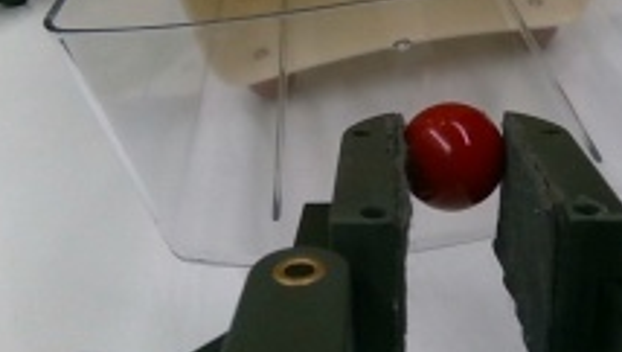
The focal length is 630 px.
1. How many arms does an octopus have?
Eight arms.
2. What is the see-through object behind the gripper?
A clear plastic container.
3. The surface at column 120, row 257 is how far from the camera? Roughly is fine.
19 cm
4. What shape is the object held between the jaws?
It is round, like a sphere.
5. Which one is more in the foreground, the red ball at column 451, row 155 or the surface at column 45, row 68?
The red ball at column 451, row 155
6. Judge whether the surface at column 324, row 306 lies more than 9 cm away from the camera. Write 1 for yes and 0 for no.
0
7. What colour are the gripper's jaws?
The gripper's jaws are dark green-grey.
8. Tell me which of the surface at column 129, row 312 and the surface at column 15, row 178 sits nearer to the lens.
The surface at column 129, row 312
